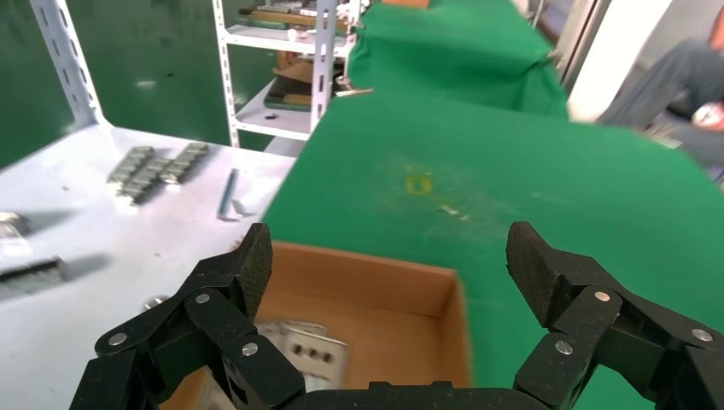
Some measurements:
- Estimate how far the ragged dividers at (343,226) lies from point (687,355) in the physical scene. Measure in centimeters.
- The camera can't see the ragged dividers from here.
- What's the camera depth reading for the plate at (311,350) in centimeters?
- 28.6 cm
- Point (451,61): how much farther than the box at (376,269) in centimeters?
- 89.0 cm
